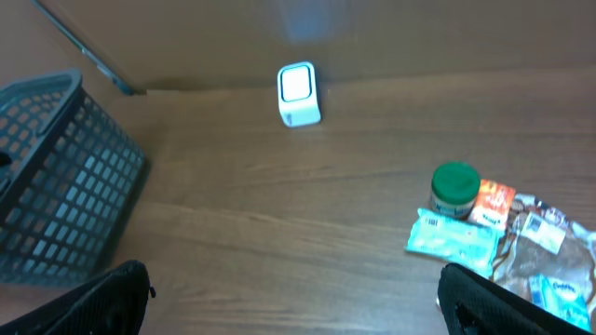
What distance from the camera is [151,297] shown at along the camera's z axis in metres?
0.608

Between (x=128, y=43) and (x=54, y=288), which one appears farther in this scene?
(x=128, y=43)

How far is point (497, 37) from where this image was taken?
0.569 meters

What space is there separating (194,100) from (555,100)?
869mm

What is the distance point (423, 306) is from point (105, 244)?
0.653 metres

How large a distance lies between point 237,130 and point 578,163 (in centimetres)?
68.4

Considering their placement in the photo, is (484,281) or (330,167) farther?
(330,167)

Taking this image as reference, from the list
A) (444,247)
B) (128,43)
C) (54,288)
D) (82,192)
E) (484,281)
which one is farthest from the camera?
(128,43)

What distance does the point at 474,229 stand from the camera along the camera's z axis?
1.499 ft

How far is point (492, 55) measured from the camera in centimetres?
60.3

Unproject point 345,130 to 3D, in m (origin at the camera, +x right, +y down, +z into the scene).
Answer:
(0.110, -0.079, 0.672)

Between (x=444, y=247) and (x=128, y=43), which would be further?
(x=128, y=43)

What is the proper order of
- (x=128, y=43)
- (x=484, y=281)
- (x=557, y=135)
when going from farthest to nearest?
(x=128, y=43) → (x=557, y=135) → (x=484, y=281)

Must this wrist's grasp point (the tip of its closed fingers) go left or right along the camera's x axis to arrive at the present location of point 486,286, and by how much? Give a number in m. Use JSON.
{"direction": "right", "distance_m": 0.048}

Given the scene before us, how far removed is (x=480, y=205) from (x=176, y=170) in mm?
672

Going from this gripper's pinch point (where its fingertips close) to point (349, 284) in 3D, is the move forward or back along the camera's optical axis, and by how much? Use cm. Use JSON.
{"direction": "forward", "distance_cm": 40.7}

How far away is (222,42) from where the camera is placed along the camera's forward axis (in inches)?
29.89

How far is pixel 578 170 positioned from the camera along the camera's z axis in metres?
0.480

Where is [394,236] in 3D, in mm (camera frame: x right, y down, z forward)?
(170, 122, 519)

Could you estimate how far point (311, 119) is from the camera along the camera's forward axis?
69.8 cm

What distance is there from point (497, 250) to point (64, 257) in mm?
757

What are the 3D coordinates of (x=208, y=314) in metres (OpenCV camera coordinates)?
(-0.160, 0.272, 0.552)

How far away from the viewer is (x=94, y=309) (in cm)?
7.1

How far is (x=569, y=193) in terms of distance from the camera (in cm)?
46.7

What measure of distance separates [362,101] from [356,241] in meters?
0.330

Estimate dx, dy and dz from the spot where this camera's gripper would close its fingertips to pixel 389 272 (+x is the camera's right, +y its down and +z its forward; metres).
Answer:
(0.154, 0.138, 0.397)

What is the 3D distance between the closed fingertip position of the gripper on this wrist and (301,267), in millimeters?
472
